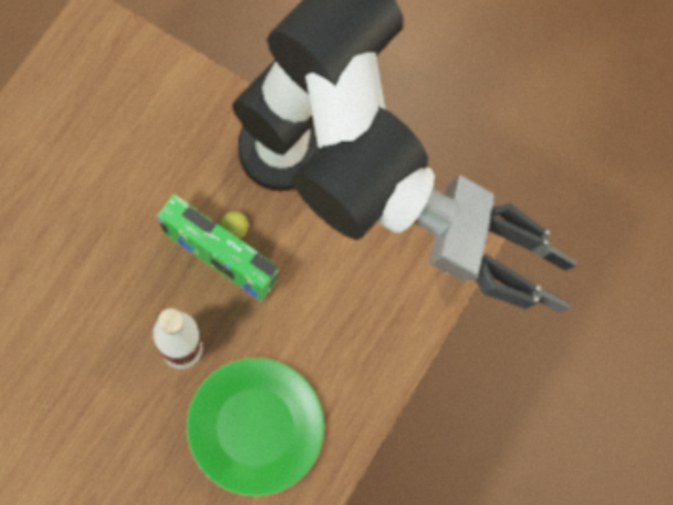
- quick check: the bottle seen at (178, 339) or pixel (354, 2) closer to cam?
- pixel (354, 2)
- Check whether the box seen at (218, 248) lies at a greater depth than pixel (379, 216).
- yes
- how far is it the bottle seen at (178, 339) to the plate seen at (256, 426)
Measure in m.
- 0.23 m
- I want to know how far the plate seen at (256, 426) is from the camera. Measure in m.
- 1.44 m
- What is the direct line distance between pixel (191, 479) and the box seen at (218, 248)? Measure in m.
- 0.34 m
- Which lies at a shorter distance from the camera: pixel (263, 377) or pixel (324, 207)?
- pixel (324, 207)
